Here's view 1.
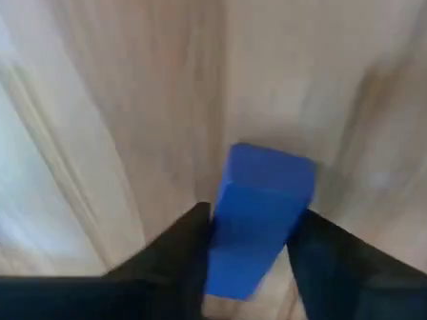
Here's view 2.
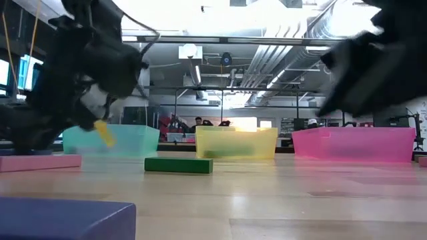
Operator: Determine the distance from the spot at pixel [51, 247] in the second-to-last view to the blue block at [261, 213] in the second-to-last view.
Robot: 13.6 centimeters
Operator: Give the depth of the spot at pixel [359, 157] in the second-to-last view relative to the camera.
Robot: 8.9 centimeters
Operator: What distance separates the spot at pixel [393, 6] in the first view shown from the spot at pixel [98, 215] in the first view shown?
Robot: 12.9 centimeters
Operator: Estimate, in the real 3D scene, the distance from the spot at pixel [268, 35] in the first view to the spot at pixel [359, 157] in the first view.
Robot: 4.5 centimeters
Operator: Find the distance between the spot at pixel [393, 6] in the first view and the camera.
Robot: 6.1 centimeters
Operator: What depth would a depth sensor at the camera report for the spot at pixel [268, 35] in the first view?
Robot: 7.0 centimeters
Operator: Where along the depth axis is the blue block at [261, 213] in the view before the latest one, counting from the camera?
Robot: 8.8 centimeters
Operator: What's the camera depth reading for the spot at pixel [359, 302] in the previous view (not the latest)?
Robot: 6.0 centimeters
